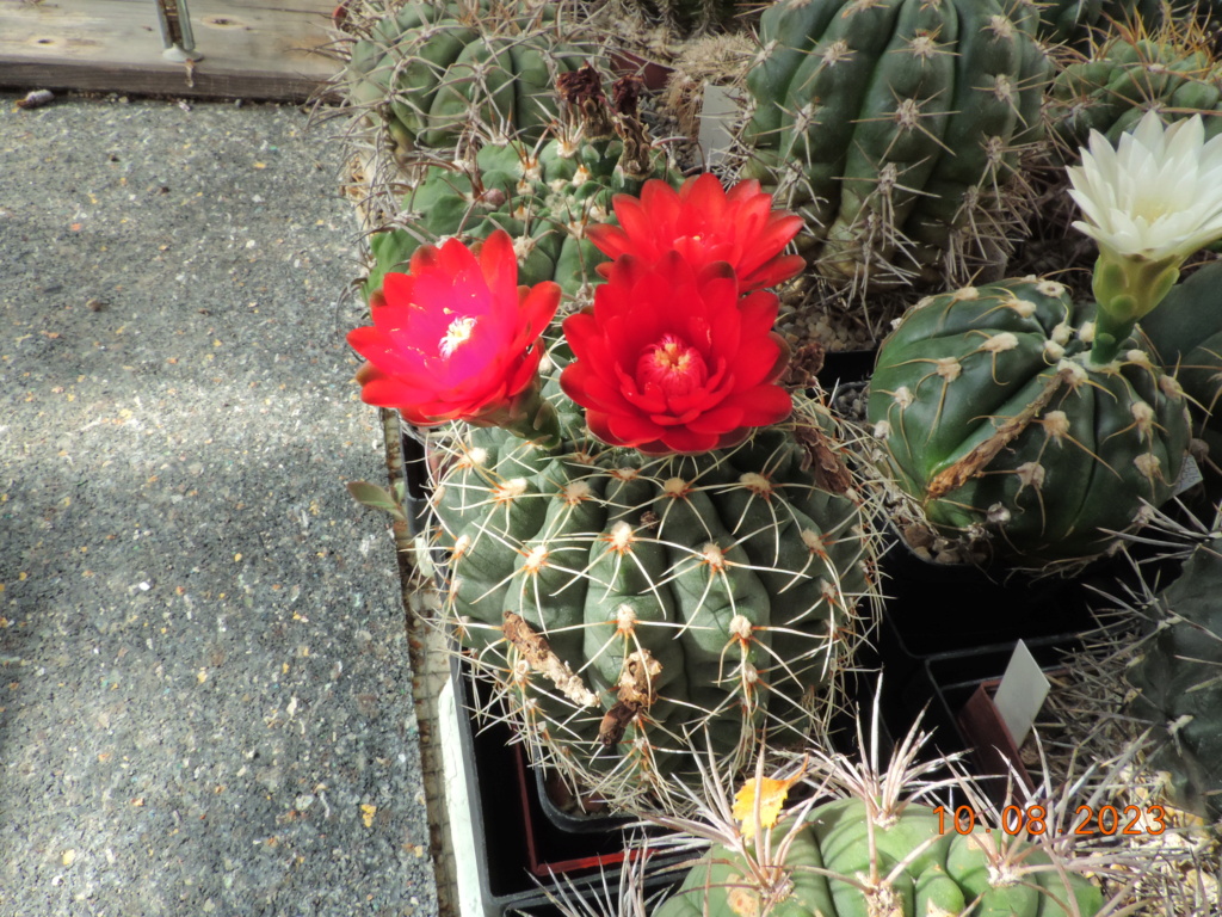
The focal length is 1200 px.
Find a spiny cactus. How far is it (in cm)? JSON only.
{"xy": [656, 592], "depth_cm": 29.1}
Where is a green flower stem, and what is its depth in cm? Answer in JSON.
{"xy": [1127, 297], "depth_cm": 31.7}
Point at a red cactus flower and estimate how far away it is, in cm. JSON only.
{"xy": [674, 357], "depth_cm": 25.8}
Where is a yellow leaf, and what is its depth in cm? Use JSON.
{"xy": [765, 801], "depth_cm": 28.4}
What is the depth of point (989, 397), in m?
0.369
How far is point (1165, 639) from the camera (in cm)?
32.7
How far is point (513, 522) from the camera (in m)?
0.308
